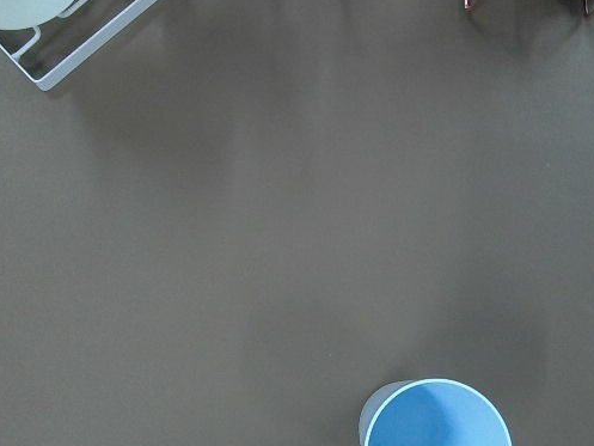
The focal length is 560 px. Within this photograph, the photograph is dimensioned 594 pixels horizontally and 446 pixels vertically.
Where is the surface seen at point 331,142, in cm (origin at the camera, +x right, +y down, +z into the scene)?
(2.4, -5.5, 38.8)

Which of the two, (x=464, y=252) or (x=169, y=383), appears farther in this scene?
(x=464, y=252)

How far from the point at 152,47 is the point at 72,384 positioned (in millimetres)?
233

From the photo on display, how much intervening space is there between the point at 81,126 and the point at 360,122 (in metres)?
0.19

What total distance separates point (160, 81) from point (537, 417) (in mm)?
341

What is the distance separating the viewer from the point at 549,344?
369 mm

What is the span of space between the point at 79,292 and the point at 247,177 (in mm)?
134

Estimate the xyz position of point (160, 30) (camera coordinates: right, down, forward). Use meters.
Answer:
(-0.095, -0.135, 0.397)

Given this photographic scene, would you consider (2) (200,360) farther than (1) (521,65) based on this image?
No

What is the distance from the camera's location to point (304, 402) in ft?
1.17

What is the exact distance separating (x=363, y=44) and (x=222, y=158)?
130 millimetres

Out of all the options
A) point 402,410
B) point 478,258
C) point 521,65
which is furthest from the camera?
point 521,65

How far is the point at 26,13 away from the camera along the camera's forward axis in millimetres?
297

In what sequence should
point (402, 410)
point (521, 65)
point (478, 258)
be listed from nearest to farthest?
point (402, 410)
point (478, 258)
point (521, 65)

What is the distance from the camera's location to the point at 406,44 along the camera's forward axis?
0.40 metres

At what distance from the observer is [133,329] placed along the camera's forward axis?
14.15 inches

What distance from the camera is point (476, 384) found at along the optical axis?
363 millimetres

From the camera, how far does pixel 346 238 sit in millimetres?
376

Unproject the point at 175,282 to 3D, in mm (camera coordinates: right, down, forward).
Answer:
(-80, 39, 366)

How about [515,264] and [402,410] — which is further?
[515,264]

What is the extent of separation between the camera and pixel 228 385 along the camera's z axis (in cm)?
35.6

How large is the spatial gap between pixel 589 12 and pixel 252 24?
0.25 meters

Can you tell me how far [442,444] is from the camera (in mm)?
338
